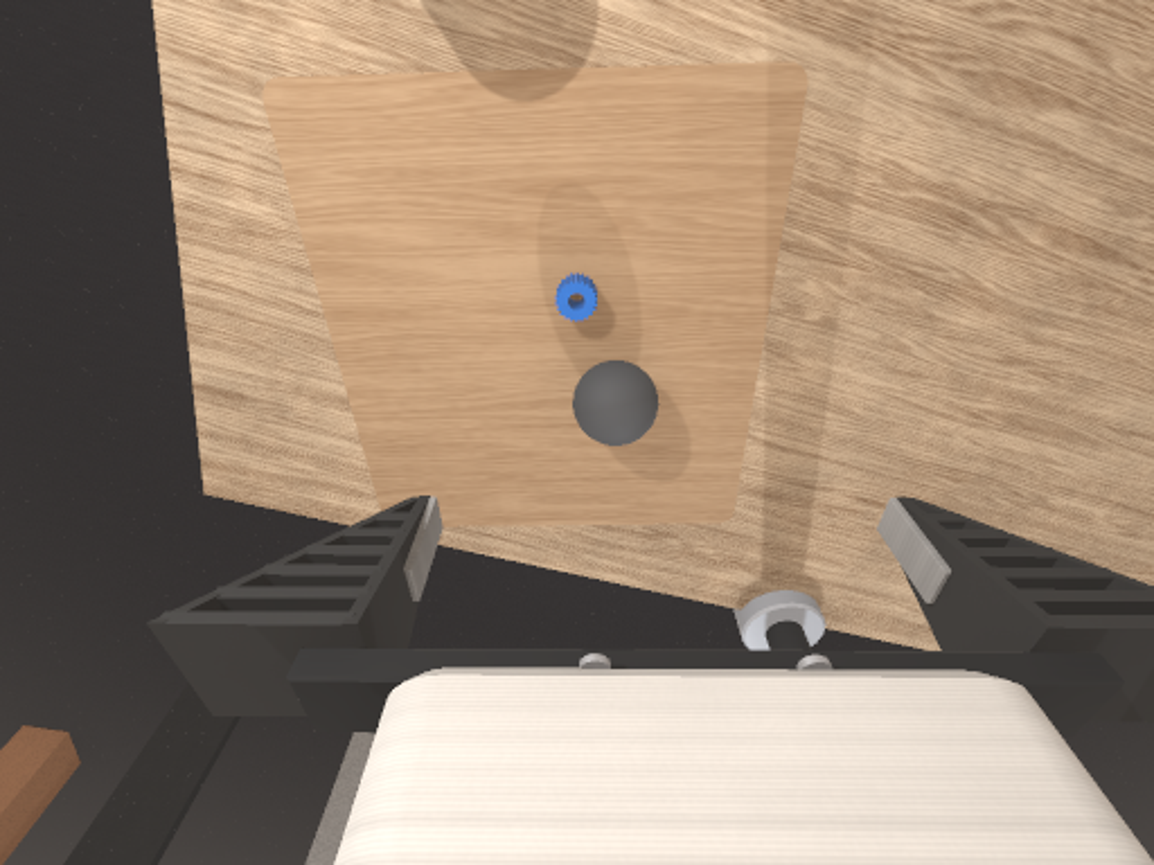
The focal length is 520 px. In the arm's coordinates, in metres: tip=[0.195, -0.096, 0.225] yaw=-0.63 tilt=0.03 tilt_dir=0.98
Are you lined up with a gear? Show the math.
Gear: pixel (575, 305)
Going straight down, the gripper lands at: (609, 244)
Gap right in the picture ≈ -0.024 m
Gap up in the picture ≈ -0.041 m
Picture right, in the arm's axes = (cos(yaw), sin(yaw)) = (cos(-0.63), sin(-0.63)) = (0.808, -0.589)
Picture up, in the arm's axes = (-sin(yaw), cos(yaw)) = (0.589, 0.808)
Move = gap right · picture right + gap up · picture up = -0.024 · (0.808, -0.589) + (-0.041) · (0.589, 0.808) = (-0.044, -0.019) m
New position = tip + move = (0.195, -0.096) + (-0.044, -0.019) = (0.151, -0.115) m
Distance to move = √((-0.044)² + (-0.019)²) = 0.048 m
Lined up (within 0.02 m)? 0.048 ≥ 0.02, so no
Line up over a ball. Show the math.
Ball: pixel (616, 402)
Going straight down, the gripper lands at: (609, 244)
Gap right in the picture ≈ 0.005 m
Gap up in the picture ≈ -0.095 m
Picture right, in the arm's axes = (cos(yaw), sin(yaw)) = (cos(-0.63), sin(-0.63)) = (0.808, -0.589)
Picture up, in the arm's axes = (-sin(yaw), cos(yaw)) = (0.589, 0.808)
Move = gap right · picture right + gap up · picture up = 0.005 · (0.808, -0.589) + (-0.095) · (0.589, 0.808) = (-0.052, -0.080) m
New position = tip + move = (0.195, -0.096) + (-0.052, -0.080) = (0.143, -0.176) m
Distance to move = √((-0.052)² + (-0.080)²) = 0.095 m
Lined up already (within 0.02 m)? 0.095 ≥ 0.02, so no
